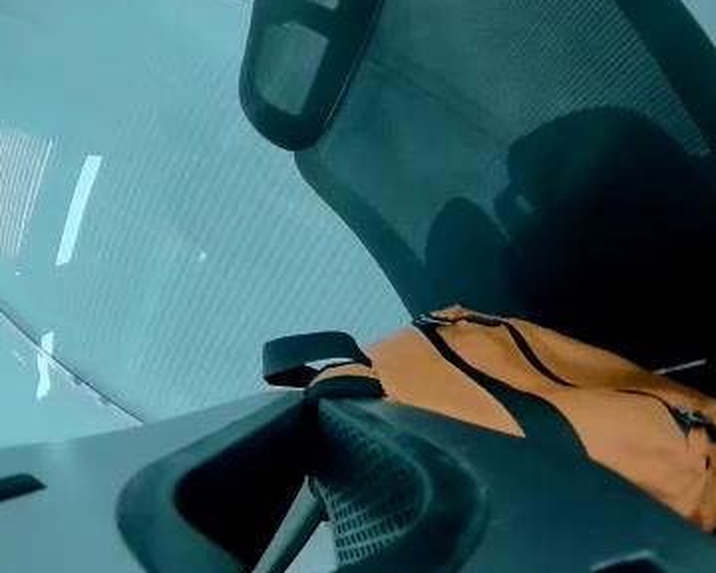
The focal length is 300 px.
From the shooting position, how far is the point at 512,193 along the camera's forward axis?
0.905 ft

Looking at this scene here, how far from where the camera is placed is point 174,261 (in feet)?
2.002

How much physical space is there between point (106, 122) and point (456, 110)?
74.4 centimetres

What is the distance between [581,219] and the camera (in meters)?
0.238

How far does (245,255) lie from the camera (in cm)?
62.2

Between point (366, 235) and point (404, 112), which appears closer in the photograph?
point (404, 112)

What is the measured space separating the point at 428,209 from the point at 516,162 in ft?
0.414

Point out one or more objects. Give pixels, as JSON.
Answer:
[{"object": "orange bag", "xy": [577, 382]}]

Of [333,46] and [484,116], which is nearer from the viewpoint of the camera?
[484,116]

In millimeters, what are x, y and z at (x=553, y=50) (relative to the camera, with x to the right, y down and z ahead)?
(169, -183, 182)

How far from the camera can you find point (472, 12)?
205 mm

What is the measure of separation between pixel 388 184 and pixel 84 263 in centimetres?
77.3

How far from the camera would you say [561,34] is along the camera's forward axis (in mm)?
170

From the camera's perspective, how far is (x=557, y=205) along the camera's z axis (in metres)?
0.248

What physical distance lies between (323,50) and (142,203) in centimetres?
52.8

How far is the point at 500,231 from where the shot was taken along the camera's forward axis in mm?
306

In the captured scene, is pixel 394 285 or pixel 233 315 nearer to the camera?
pixel 394 285

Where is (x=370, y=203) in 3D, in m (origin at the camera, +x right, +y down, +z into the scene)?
(0.021, -0.122, 0.437)
